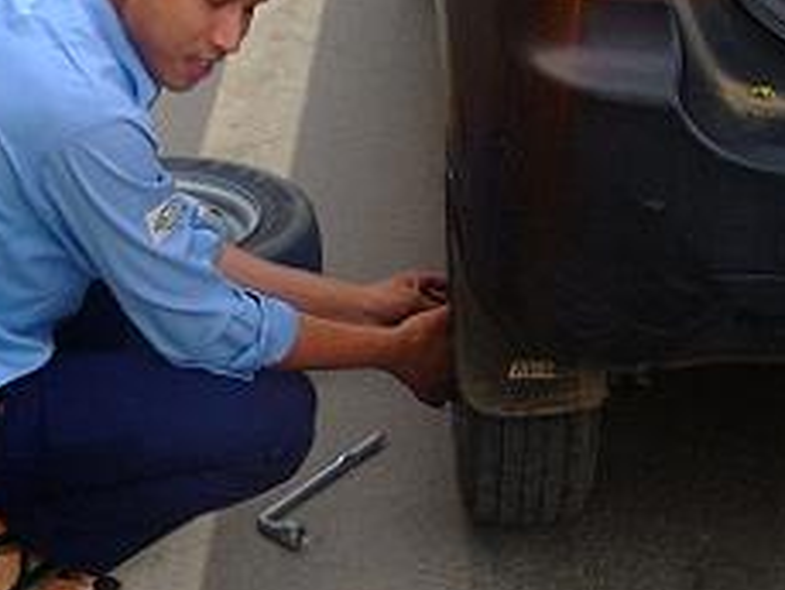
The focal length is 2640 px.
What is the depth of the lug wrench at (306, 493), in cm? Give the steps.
Opposite edges: (381, 430), (281, 550)
Actual size across the view ≈ 21.1 cm
Size in the image = sqrt((381 - 281)^2 + (550 - 430)^2) = 156 px
Distance = focal length * actual size / size in the image = 2640 * 21.1 / 156 = 357.1 cm
